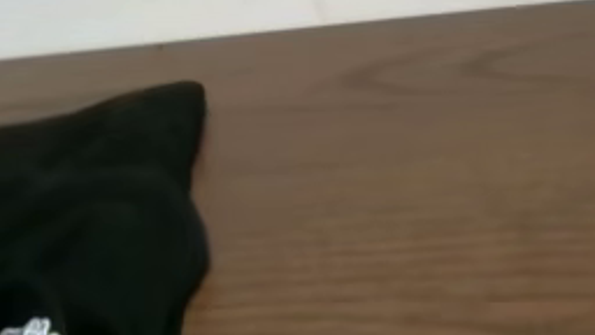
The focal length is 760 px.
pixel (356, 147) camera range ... 46.0 cm
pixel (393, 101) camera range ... 49.9 cm
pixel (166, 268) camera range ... 37.3 cm
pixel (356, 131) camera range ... 47.5 cm
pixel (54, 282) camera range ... 36.0 cm
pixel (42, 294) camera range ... 34.6 cm
